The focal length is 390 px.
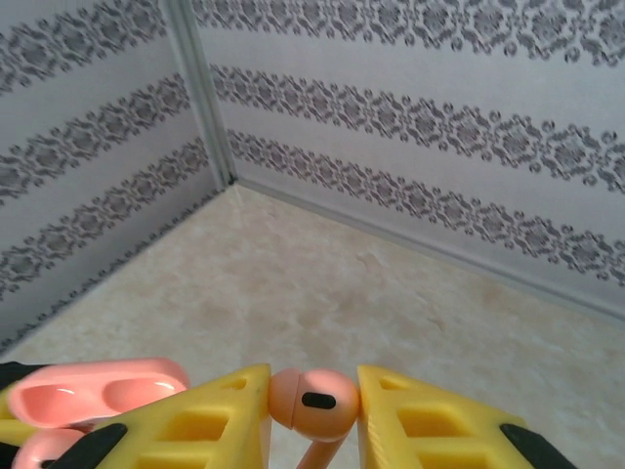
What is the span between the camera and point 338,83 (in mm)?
582

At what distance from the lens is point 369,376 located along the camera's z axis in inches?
3.24

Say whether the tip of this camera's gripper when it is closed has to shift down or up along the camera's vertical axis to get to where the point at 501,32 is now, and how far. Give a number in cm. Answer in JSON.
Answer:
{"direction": "up", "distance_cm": 26.0}

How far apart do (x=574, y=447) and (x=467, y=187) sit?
0.336 m

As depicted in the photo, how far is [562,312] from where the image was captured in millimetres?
522

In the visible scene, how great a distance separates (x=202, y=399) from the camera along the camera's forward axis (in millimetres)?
73

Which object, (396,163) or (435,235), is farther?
(435,235)

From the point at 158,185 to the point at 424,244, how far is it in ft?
1.721

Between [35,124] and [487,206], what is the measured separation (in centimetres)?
67.4

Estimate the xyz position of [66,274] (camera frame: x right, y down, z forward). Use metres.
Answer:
(-0.436, 0.063, 0.675)

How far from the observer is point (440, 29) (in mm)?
451

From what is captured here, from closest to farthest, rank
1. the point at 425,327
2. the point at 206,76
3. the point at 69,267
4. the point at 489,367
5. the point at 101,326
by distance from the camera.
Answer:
the point at 489,367
the point at 425,327
the point at 101,326
the point at 69,267
the point at 206,76

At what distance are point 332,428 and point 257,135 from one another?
739mm

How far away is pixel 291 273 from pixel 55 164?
41.2cm

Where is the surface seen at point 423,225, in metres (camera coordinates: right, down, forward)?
(0.186, -0.023, 0.645)

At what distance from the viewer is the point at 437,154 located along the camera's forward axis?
0.552m

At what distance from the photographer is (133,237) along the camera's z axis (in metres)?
0.762

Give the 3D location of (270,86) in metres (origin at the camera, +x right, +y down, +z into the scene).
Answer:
(-0.073, -0.265, 0.667)

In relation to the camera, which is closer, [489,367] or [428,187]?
[489,367]

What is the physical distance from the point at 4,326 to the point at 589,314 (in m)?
0.889

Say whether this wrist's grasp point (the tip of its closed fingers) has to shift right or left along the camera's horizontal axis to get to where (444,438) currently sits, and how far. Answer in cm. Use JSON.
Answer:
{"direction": "right", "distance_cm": 2.0}

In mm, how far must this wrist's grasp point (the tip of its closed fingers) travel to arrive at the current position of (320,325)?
464

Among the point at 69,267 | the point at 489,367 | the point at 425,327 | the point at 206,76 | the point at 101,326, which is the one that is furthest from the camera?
the point at 206,76

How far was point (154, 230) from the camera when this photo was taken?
797 millimetres

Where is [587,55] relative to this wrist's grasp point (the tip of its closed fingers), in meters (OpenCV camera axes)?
(0.276, -0.220, 0.290)

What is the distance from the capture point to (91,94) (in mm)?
609

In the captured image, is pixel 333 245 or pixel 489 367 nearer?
pixel 489 367
